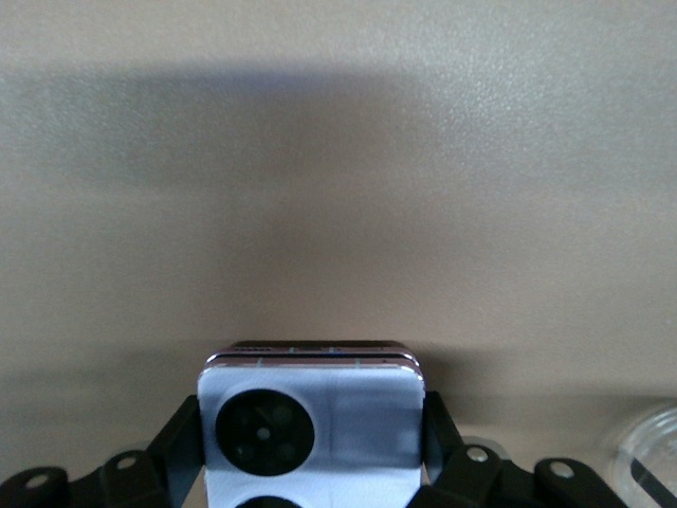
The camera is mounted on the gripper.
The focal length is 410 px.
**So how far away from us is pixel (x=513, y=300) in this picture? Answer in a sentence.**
The estimated depth of pixel (x=513, y=300) from the camera is 14.0 cm.

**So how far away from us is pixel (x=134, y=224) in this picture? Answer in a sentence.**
The estimated depth of pixel (x=134, y=224) from the camera is 13.5 cm.

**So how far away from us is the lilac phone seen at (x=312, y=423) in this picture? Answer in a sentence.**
The estimated depth of the lilac phone seen at (x=312, y=423) from the camera is 13.0 cm.

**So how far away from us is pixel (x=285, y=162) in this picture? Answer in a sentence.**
The estimated depth of pixel (x=285, y=162) from the camera is 12.7 cm.

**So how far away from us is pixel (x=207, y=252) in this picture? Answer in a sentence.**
The estimated depth of pixel (x=207, y=252) from the camera is 13.7 cm.

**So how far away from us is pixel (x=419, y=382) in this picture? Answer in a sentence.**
The estimated depth of pixel (x=419, y=382) from the camera is 13.0 cm.

